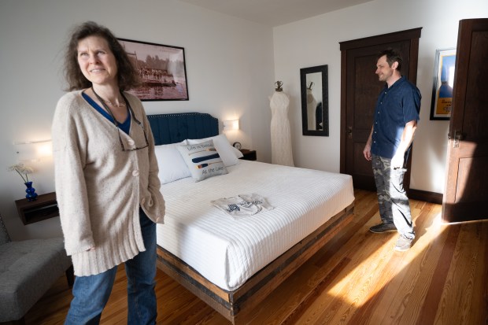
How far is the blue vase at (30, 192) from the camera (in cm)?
222.7
